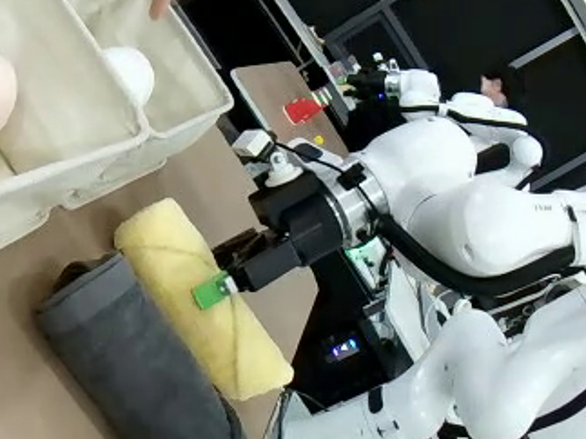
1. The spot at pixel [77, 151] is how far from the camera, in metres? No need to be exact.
0.52m.
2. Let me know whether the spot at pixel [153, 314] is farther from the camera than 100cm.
no
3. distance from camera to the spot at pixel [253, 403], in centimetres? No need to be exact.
Somewhere near 72cm.
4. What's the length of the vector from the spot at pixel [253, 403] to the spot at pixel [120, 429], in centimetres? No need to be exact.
About 27cm.
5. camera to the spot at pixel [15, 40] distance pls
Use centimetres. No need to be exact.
Roughly 51cm.
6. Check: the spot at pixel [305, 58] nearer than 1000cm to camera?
yes
